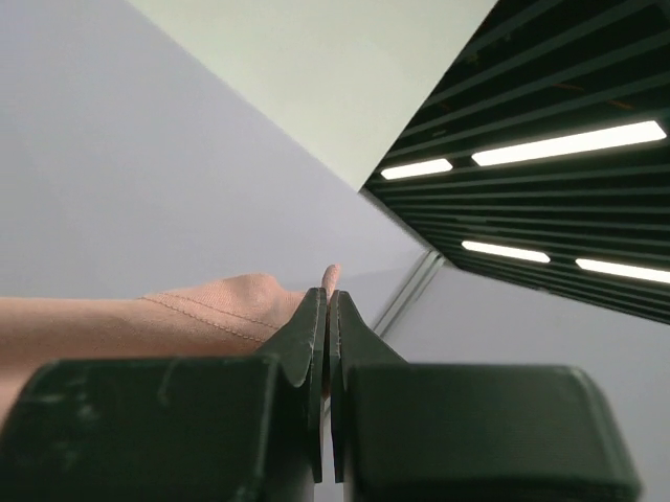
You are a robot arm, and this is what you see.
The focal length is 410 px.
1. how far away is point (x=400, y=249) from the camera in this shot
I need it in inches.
28.9
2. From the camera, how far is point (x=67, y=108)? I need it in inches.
22.2
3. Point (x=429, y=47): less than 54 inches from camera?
yes
